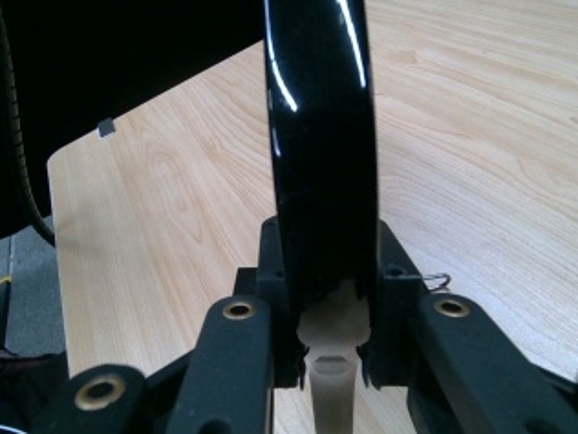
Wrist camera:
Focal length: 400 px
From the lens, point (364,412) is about 20.7 cm away.
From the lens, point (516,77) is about 36.1 cm away.
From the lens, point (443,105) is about 36.4 cm away.
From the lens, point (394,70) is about 42.9 cm away.
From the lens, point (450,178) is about 30.1 cm away.
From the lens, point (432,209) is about 28.6 cm away.
